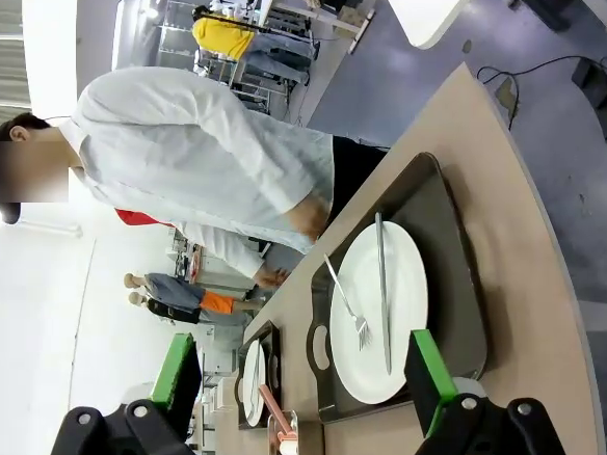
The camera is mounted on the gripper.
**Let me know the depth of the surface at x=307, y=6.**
2.82 m

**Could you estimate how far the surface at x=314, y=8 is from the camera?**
2.72 m

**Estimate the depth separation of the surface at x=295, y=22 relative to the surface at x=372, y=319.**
3.14 m

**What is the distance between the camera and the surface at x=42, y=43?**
2.68 m

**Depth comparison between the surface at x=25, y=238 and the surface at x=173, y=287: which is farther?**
the surface at x=25, y=238

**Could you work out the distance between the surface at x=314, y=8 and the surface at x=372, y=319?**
2.91 m

